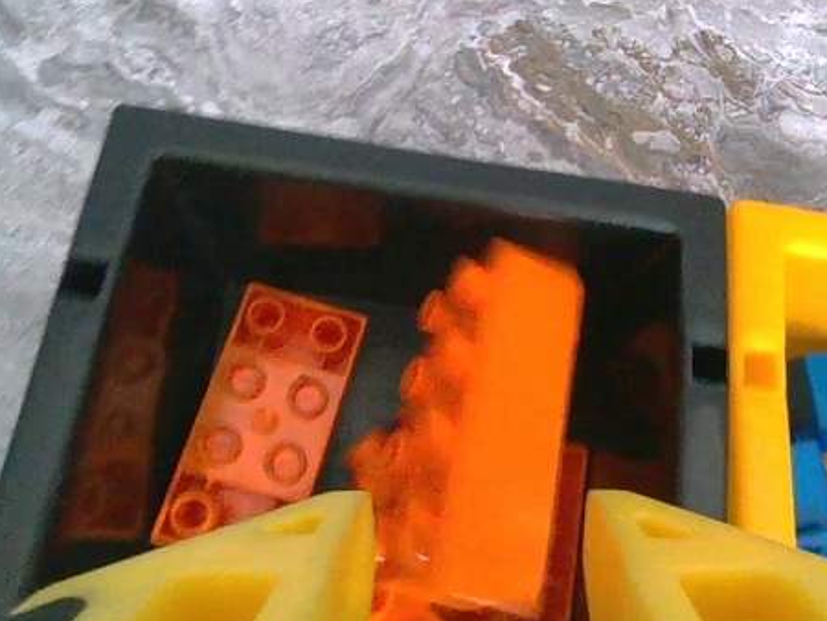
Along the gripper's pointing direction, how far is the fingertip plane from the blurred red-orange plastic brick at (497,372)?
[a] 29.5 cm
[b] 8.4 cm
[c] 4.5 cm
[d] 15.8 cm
c
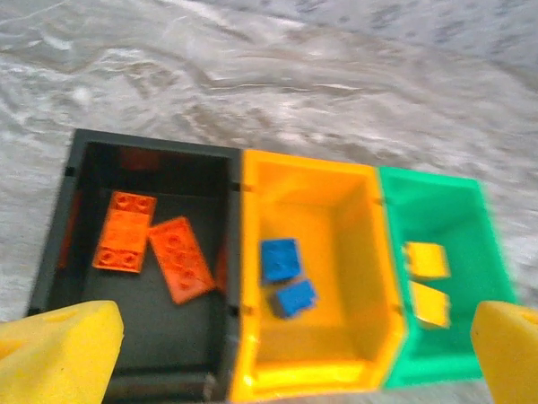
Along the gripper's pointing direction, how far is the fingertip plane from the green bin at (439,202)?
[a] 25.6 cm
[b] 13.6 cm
a
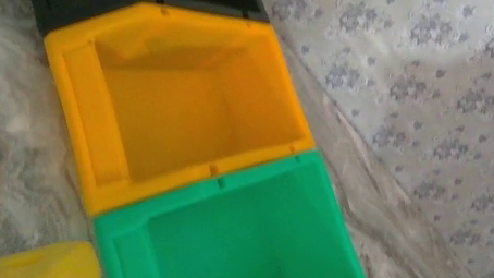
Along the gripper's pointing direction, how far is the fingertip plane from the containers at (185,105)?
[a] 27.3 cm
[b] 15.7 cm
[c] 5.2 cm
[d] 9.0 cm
a
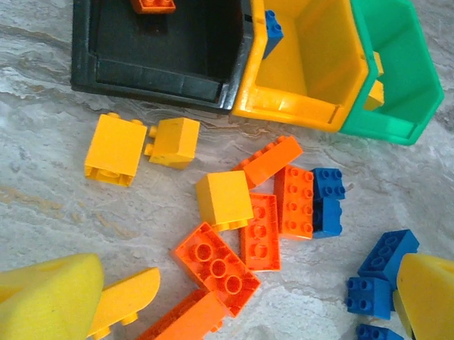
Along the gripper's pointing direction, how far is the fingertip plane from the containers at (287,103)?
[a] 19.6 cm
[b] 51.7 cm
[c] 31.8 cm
a
